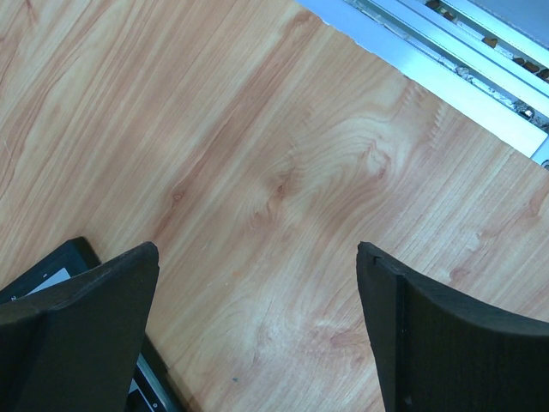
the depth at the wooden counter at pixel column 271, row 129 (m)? It's 0.237 m away.
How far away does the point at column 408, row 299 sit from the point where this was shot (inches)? Looks like 3.7 in.
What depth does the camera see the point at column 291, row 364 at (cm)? I'd estimate 24.4 cm.
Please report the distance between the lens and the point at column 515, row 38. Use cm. Estimated at 25.6 cm.
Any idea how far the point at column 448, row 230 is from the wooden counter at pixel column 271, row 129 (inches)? 4.9 in
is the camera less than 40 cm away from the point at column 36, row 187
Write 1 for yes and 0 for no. 1
